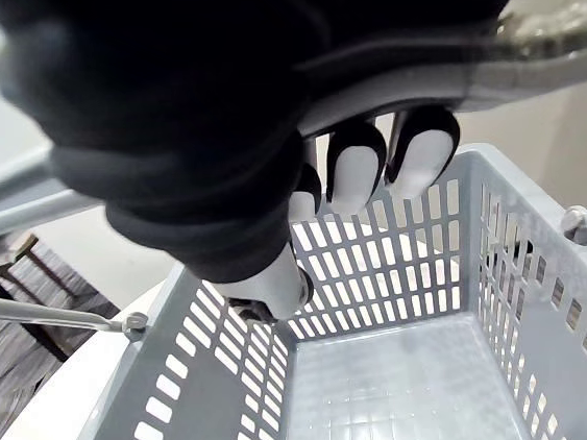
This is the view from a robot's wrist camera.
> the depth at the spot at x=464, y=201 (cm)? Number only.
27.6
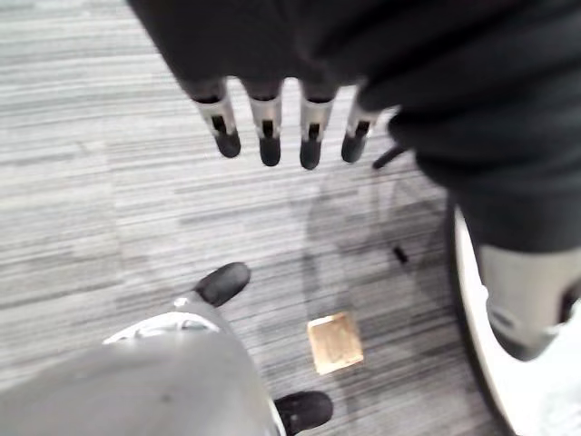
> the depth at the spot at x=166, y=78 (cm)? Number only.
64.8
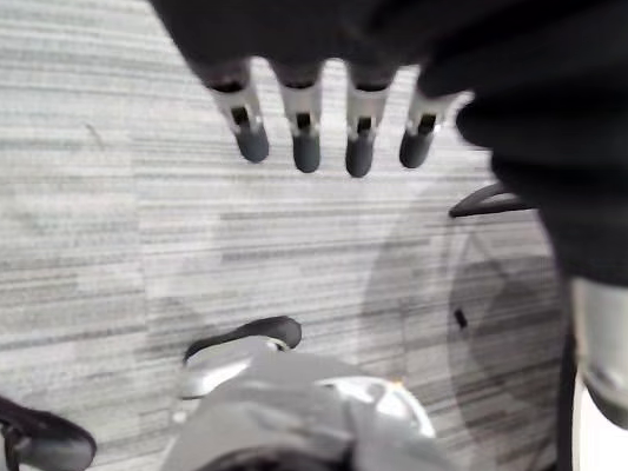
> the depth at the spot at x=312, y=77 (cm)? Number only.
11.8
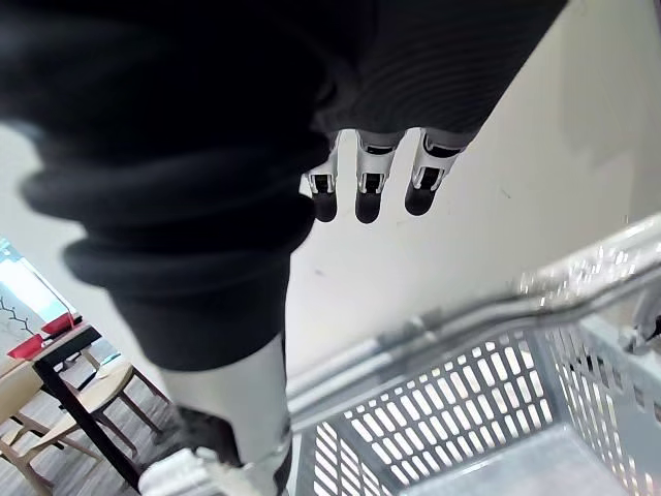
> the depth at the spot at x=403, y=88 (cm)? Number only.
8.1
